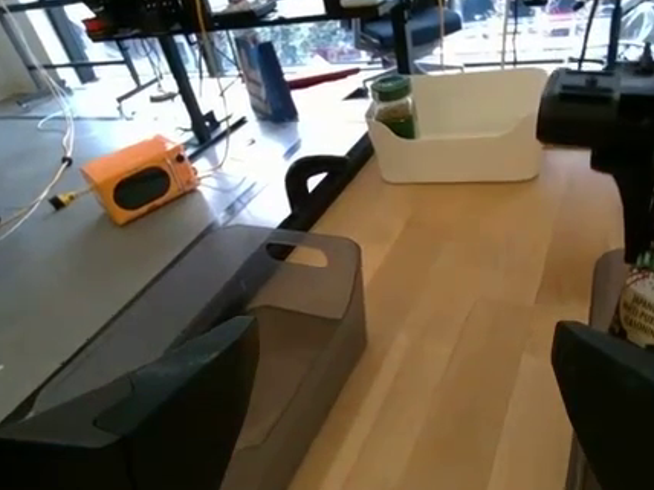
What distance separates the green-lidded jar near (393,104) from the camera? It's 525 millimeters away.
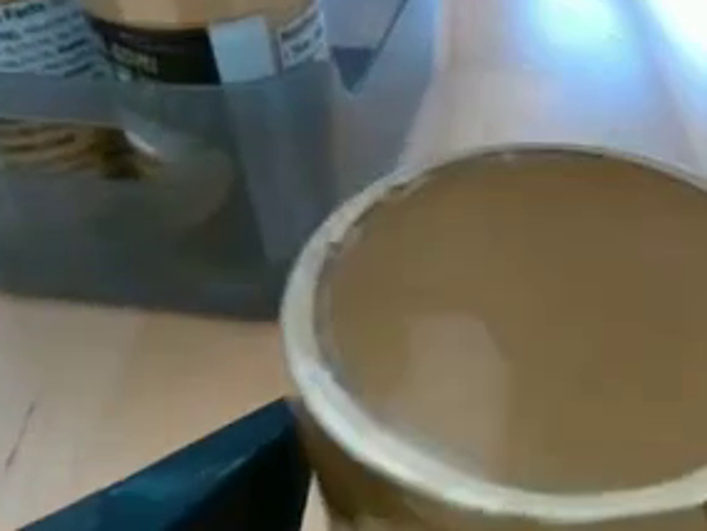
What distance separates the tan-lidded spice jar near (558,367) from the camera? It's 116 millimeters away.
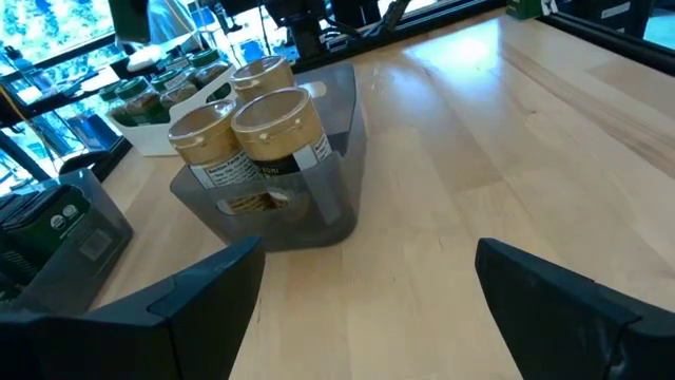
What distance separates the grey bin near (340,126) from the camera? It's 340 millimeters away.
